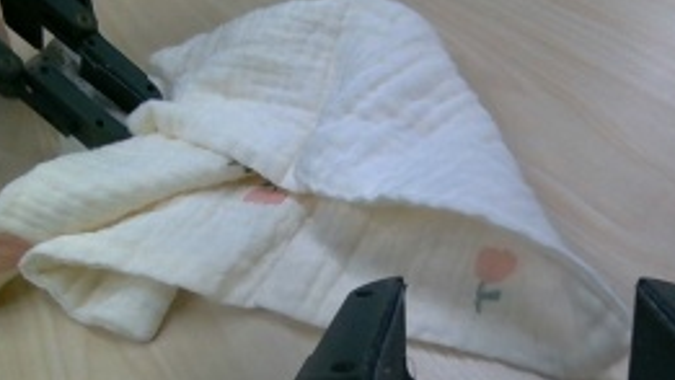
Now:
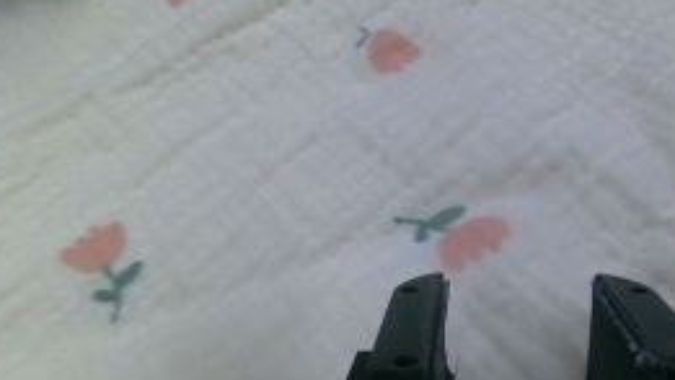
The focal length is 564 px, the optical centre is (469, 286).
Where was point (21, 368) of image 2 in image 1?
out of view
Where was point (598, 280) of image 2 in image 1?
on the gripper
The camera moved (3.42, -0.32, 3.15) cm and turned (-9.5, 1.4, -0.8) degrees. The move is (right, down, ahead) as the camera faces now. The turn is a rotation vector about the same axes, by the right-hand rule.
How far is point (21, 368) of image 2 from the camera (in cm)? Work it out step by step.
In image 1: out of view, so can't triangulate
Depth by eye ≈ 13.3 cm
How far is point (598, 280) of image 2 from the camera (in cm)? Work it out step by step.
In image 1: it moves with the camera, so can't triangulate
Depth by eye ≈ 9.6 cm
